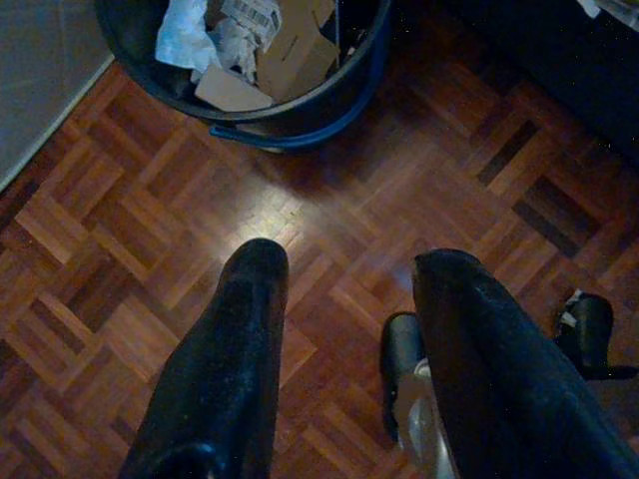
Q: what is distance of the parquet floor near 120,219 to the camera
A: 66.7 centimetres.
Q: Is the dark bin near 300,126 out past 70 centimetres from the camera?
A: Nope.
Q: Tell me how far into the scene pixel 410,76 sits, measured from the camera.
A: 64.0 centimetres.
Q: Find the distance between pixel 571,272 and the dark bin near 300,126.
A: 48.6 centimetres.
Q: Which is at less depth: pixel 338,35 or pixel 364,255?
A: Pixel 338,35.
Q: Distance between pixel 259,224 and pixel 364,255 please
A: 17.6 centimetres.
